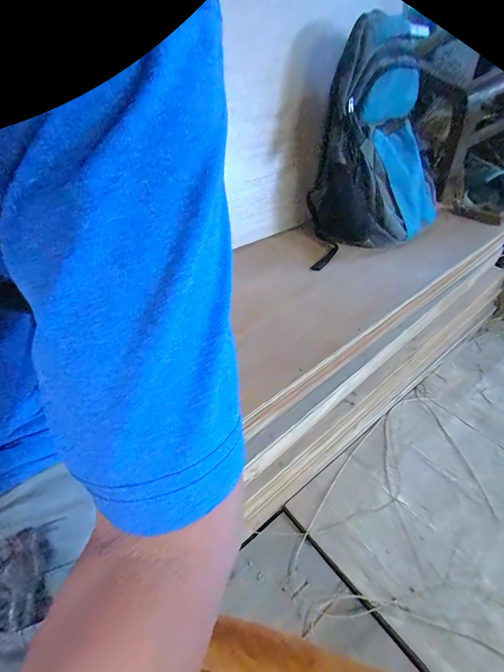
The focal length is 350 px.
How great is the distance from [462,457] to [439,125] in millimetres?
1361

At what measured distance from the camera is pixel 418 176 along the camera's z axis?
841mm

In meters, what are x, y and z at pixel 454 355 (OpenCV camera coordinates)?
(0.593, 0.058, 1.028)

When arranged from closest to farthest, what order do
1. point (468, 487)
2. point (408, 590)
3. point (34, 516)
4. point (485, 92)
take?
point (34, 516) < point (408, 590) < point (468, 487) < point (485, 92)

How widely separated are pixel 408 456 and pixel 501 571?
238 mm

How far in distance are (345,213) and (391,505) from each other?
652 millimetres

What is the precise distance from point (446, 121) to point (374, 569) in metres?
1.582

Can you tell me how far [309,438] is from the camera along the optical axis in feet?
2.078

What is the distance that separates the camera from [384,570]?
59.1 cm

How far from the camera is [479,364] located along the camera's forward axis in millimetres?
1005

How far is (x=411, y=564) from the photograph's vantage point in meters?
0.597

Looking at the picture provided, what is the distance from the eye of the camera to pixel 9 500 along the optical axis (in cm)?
24.7

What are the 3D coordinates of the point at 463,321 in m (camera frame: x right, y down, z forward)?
(0.593, -0.040, 0.987)

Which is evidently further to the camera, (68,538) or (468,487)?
(468,487)

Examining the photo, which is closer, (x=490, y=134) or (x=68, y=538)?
(x=68, y=538)

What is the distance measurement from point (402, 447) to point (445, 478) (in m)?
0.098

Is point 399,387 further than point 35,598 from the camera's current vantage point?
Yes

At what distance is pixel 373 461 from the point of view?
29.65 inches

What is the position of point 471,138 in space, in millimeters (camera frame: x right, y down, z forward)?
(726, -655, 1168)

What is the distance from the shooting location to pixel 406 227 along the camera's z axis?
2.792 feet

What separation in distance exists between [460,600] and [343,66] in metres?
1.066

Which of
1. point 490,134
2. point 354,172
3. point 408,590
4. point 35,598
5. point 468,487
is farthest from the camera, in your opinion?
point 490,134

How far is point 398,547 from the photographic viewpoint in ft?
2.020
